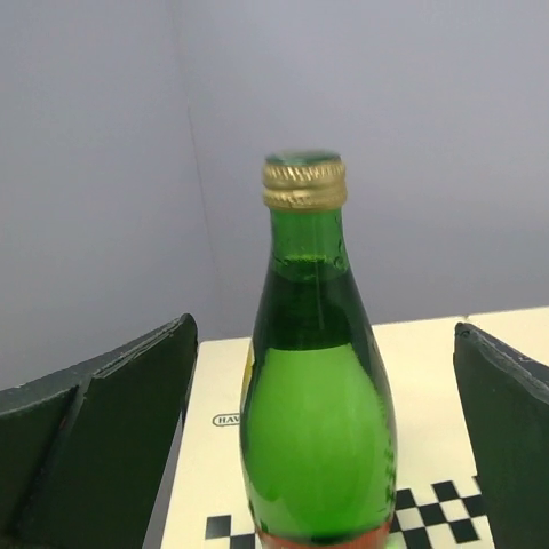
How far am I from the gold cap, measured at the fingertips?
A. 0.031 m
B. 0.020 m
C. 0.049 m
C
